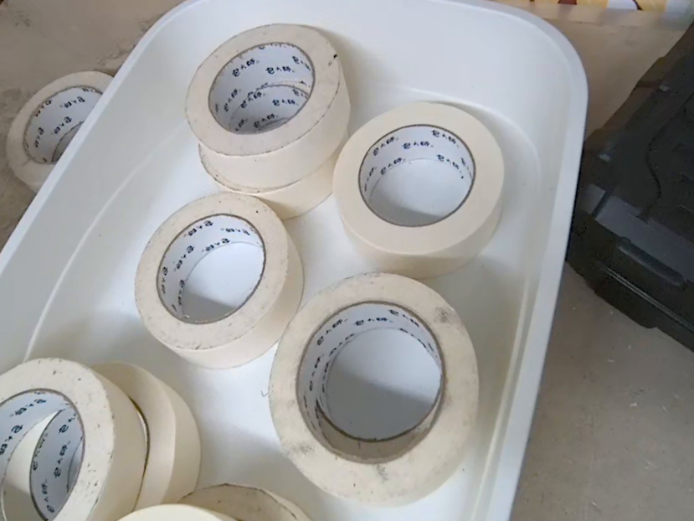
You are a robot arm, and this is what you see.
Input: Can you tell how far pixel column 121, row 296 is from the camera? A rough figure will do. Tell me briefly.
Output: Pixel column 121, row 296 appears at a camera distance of 43 cm.
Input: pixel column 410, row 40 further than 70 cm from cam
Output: no
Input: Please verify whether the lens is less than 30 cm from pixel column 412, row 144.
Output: no
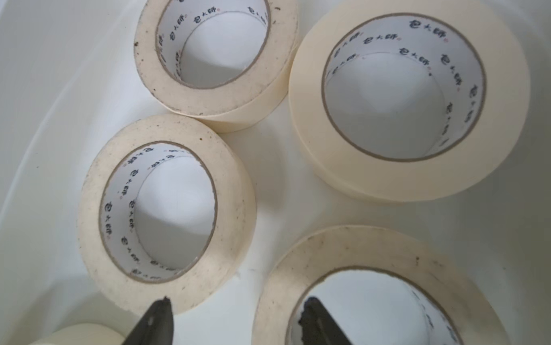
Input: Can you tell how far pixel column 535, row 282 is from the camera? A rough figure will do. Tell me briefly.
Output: Pixel column 535, row 282 appears at a camera distance of 17 cm.
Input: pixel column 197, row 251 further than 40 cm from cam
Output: no
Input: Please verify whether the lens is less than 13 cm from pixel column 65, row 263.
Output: no
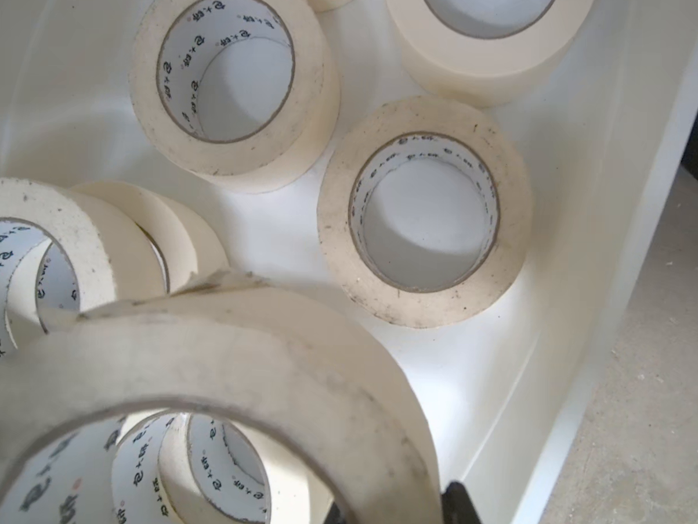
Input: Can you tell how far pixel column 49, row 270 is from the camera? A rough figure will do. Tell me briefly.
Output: Pixel column 49, row 270 appears at a camera distance of 25 cm.
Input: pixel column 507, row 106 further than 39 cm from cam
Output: no
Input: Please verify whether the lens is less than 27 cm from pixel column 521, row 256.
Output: yes
